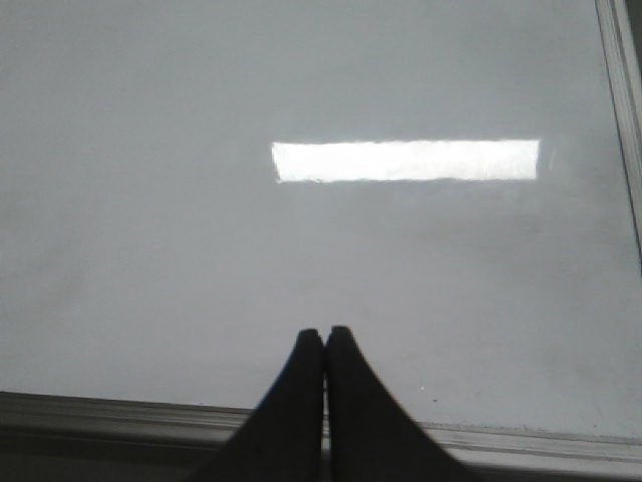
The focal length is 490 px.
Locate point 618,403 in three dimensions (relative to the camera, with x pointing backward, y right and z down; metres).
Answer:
(-0.254, 0.151, 0.088)

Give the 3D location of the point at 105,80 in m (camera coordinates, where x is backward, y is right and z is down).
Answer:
(-0.351, -0.156, -0.106)

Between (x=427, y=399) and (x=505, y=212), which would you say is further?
(x=505, y=212)

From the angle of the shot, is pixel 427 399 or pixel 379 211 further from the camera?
pixel 379 211

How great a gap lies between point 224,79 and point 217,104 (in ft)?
0.067

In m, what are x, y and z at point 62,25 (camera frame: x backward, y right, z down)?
(-0.371, -0.196, -0.153)

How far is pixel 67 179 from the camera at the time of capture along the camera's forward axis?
0.327 m

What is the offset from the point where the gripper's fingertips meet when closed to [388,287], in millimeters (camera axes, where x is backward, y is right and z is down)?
(-168, 36, 1)

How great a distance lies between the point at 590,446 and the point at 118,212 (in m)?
0.298

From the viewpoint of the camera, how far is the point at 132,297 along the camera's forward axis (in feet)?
0.970

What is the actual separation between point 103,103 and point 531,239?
29.5 cm

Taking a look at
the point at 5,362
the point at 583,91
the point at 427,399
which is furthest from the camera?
the point at 583,91

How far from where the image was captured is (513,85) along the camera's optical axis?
32.3 cm

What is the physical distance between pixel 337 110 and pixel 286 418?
27.5cm

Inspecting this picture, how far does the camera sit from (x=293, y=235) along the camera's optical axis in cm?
30.1

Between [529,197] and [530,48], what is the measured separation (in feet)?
0.356

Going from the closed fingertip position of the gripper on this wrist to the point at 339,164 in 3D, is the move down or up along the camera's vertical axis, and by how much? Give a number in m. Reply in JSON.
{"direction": "up", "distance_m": 0.074}

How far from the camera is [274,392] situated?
8.5cm

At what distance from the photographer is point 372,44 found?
0.344m

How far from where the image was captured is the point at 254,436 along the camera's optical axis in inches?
2.83

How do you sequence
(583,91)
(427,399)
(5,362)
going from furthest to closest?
(583,91)
(5,362)
(427,399)

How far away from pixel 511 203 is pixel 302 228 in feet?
0.415

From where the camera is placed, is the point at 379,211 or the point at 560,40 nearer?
the point at 379,211

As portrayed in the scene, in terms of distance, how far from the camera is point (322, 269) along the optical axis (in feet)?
0.958

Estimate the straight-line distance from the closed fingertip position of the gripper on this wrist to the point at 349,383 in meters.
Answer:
0.032

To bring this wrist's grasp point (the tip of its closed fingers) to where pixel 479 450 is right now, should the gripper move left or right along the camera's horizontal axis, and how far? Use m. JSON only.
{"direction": "right", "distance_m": 0.077}

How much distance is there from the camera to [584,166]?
0.984ft
